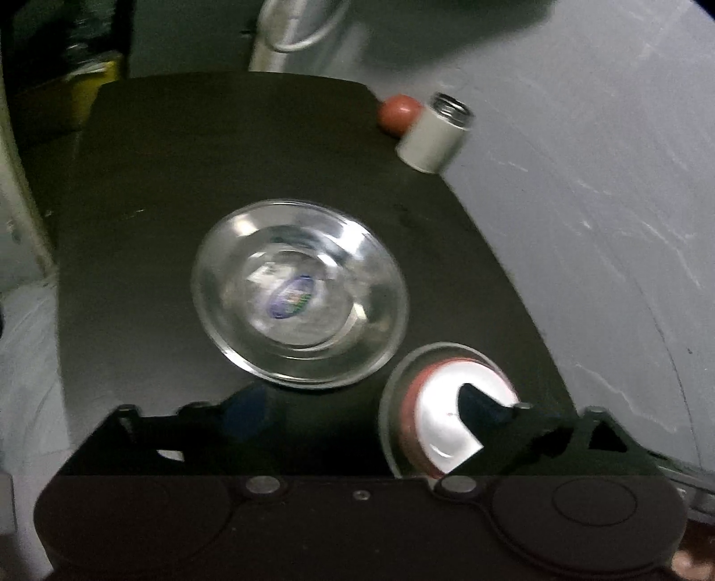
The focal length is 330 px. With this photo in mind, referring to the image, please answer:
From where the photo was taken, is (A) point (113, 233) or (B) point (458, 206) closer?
(A) point (113, 233)

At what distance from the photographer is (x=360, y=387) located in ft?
0.858

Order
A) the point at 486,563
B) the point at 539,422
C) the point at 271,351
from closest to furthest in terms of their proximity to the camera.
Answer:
the point at 486,563
the point at 539,422
the point at 271,351

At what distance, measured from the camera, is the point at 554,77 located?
278 mm

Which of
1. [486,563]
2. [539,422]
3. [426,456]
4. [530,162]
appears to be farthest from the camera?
[530,162]

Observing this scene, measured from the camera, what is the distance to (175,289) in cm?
23.7

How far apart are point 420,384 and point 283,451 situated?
10.6 centimetres

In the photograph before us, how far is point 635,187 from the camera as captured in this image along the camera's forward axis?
0.809 ft

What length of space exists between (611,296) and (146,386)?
1.476 ft

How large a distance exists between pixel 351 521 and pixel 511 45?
49.4 centimetres

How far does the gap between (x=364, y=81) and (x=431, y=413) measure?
2.068 ft

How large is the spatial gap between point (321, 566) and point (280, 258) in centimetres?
25.7

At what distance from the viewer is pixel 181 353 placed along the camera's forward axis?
0.217m

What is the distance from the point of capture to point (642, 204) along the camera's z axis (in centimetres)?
24.5

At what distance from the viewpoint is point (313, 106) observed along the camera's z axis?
17.27 inches

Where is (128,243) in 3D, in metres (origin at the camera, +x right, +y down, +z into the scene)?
(-0.203, -0.054, 0.235)

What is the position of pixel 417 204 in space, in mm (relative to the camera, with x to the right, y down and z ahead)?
(68, -127, 407)

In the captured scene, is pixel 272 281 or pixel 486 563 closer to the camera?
pixel 486 563

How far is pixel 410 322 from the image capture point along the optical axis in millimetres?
311

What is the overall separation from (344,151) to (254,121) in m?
0.127

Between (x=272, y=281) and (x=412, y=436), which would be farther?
(x=272, y=281)

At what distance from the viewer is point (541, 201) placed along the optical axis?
353 millimetres

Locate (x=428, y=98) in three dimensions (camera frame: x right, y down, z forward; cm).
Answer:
(10.4, -32.7, 45.0)
